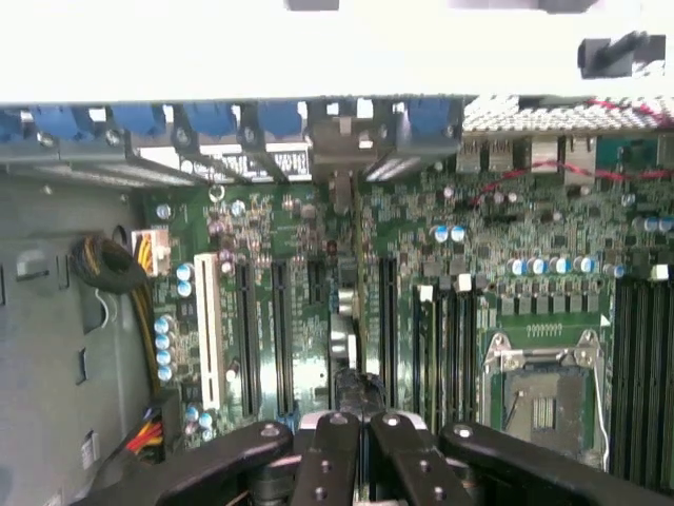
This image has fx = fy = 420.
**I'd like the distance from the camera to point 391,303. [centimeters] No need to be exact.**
24 centimeters

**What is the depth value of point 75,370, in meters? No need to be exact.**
0.18 meters

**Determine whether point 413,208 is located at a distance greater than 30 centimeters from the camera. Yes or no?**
no

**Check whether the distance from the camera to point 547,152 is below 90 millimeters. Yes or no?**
no

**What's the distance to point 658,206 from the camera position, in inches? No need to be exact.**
10 inches

